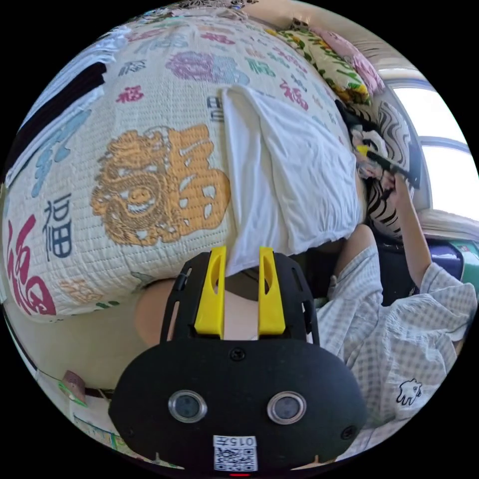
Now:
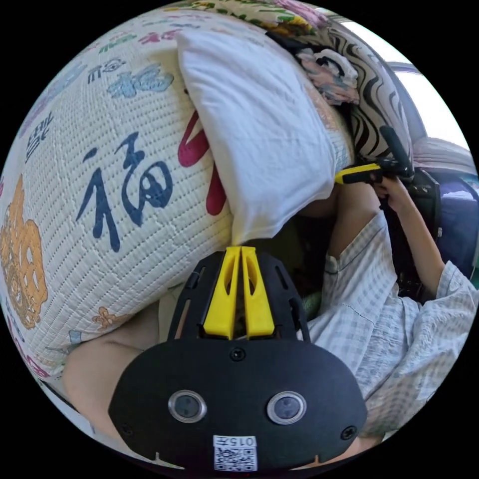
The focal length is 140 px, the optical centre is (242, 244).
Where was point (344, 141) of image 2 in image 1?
[360, 208]
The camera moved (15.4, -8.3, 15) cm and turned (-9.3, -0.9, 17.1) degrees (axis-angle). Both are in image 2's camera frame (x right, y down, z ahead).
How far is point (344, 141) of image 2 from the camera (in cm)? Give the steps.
Match in image 1: (360, 208)
Lens distortion: too large to triangulate
Estimated depth ≈ 27.6 cm
